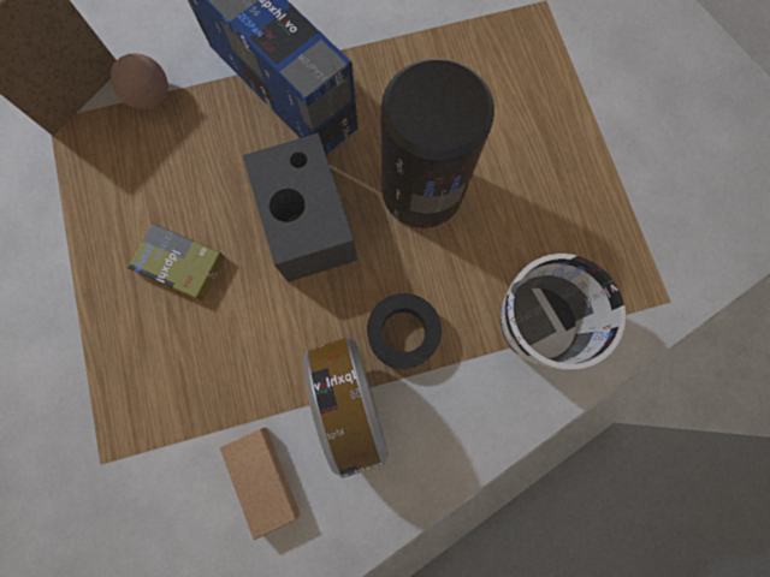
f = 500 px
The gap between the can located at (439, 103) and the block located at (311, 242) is 3.4 cm.
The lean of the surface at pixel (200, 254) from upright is 90°.
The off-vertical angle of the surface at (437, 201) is 0°.
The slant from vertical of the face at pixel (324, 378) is 64°.
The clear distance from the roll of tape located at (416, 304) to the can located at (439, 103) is 5.7 cm.
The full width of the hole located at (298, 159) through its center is 1.3 cm.
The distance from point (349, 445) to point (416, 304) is 11.9 cm.
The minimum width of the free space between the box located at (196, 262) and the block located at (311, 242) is 4.0 cm.
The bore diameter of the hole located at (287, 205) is 2.5 cm.
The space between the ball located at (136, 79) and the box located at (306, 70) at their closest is 4.6 cm.
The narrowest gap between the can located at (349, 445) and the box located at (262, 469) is 4.0 cm.
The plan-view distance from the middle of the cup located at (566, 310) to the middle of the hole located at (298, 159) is 21.0 cm.
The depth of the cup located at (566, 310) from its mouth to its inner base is 5.6 cm.
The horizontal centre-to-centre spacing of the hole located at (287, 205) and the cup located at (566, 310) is 20.1 cm.
